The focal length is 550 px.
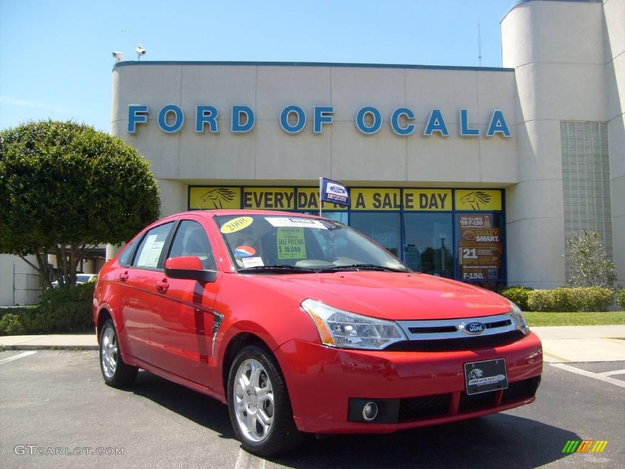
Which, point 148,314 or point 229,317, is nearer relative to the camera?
point 229,317

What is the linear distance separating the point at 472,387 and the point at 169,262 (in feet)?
7.57

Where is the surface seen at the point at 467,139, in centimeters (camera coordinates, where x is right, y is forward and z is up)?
(479, 1714, 294)

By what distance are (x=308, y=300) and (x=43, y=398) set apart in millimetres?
3525

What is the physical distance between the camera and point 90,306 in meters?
10.7

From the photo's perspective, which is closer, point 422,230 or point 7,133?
point 7,133

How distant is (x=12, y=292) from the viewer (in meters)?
25.0

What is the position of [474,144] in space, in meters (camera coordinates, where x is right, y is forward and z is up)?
(5.02, 17.16, 2.79)

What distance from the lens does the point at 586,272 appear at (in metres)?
15.7

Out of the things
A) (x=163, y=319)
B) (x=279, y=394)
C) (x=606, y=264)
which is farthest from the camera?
(x=606, y=264)

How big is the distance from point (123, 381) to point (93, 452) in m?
1.95

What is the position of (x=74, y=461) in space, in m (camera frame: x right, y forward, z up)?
(-1.55, 3.60, -1.48)

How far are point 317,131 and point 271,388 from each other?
14.0 meters

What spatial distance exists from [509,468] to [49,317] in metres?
9.34

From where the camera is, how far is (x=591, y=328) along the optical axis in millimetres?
10281

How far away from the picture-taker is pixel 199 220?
15.5ft

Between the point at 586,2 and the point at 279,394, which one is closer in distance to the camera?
the point at 279,394

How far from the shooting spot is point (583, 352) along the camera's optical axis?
7949mm

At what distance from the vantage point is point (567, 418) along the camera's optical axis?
4.59 metres

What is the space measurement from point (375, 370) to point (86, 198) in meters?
9.18

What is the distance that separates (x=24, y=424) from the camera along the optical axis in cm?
450

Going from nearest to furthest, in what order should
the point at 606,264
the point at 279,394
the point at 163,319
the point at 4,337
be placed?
the point at 279,394 < the point at 163,319 < the point at 4,337 < the point at 606,264

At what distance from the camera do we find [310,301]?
334cm
